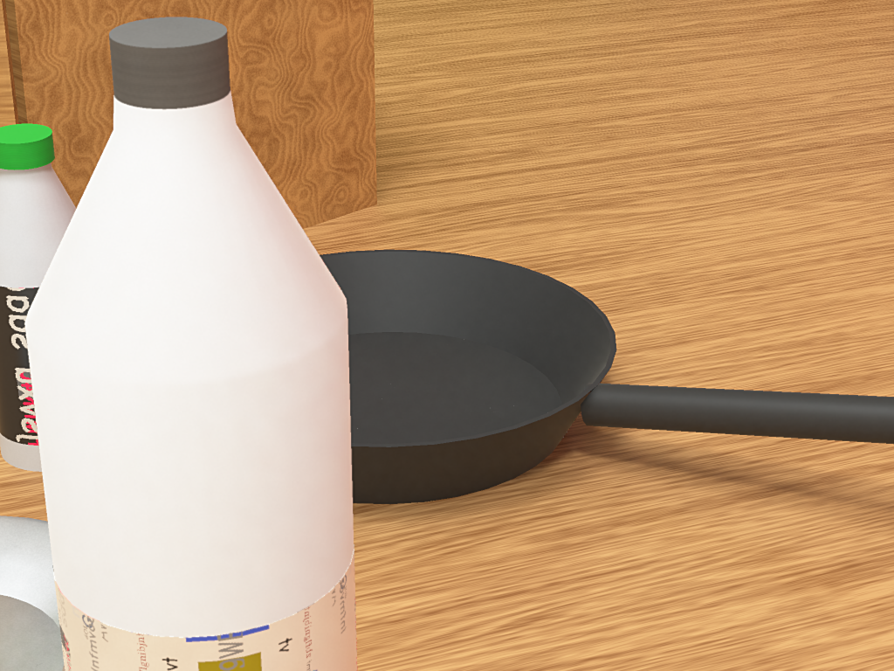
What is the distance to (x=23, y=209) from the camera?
2.635ft

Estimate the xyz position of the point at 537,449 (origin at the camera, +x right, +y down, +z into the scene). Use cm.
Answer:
(4.5, 5.6, 83.9)

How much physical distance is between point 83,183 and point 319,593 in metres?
0.591

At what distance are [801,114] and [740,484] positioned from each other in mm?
611

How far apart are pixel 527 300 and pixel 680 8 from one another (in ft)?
2.645

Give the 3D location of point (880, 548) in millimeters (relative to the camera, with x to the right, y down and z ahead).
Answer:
(202, 99, 790)

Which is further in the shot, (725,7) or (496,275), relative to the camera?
(725,7)

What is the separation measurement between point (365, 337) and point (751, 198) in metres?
0.356

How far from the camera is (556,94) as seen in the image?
1.429m

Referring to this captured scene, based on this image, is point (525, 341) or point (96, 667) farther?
point (525, 341)

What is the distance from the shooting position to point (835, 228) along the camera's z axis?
1154 millimetres

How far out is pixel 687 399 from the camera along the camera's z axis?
813mm

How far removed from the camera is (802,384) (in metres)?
0.942

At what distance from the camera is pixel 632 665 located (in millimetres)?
708

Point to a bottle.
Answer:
(192, 392)

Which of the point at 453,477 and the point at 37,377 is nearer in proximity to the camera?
the point at 37,377

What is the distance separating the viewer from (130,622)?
46.3 cm

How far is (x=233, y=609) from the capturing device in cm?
46.1
